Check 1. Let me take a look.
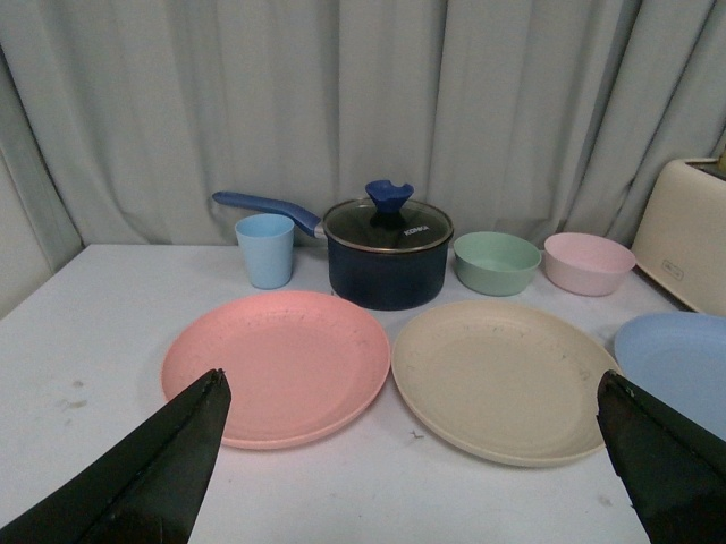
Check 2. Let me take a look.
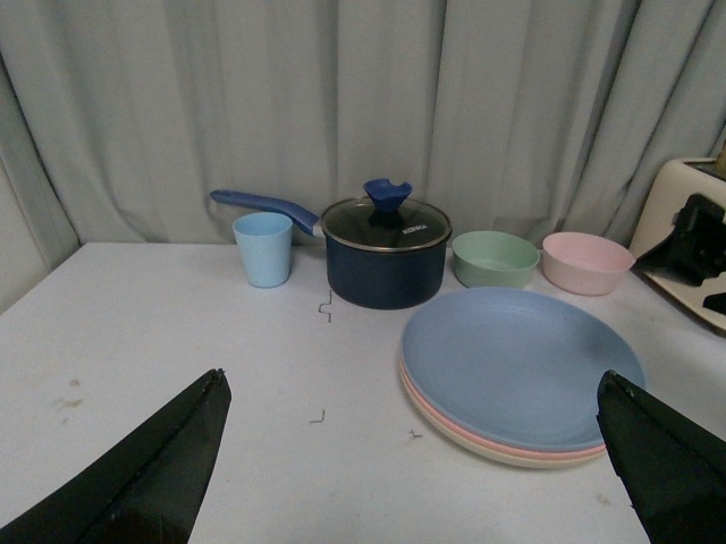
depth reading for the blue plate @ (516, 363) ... 18.7 inches
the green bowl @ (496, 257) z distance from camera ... 26.5 inches
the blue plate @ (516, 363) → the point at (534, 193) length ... 12.0 inches
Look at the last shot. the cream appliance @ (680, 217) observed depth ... 15.0 inches
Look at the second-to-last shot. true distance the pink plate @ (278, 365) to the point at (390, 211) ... 9.2 inches
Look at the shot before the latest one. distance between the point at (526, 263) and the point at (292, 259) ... 13.3 inches
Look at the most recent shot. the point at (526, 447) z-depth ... 13.9 inches
